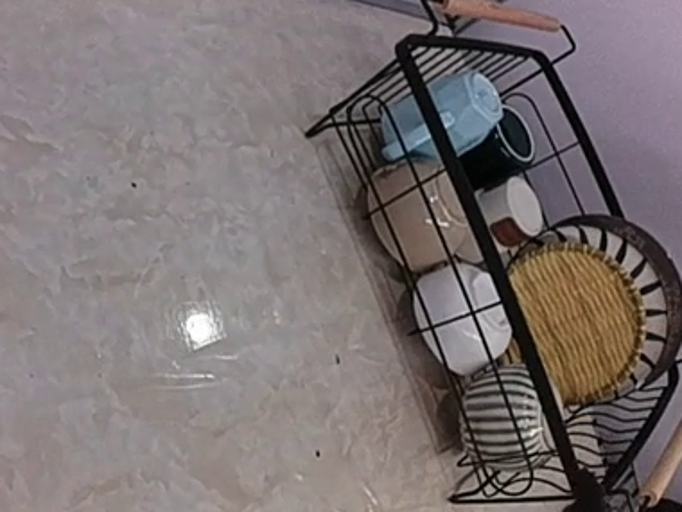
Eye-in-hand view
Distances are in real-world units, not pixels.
The distance of the spot at column 460, row 344 from the spot at column 110, row 252 is about 0.314 m.
Comparing the spot at column 67, row 11 and the spot at column 460, row 344, the more distant object is the spot at column 460, row 344.
The spot at column 358, row 329 is farther from the camera than the spot at column 284, row 509 by 0.113 m.
From the viewpoint of this photo, the spot at column 42, row 229 is 0.406 m away.
In the real scene, the spot at column 67, row 11 and the spot at column 358, row 329 are separated by 0.381 m, point to point.
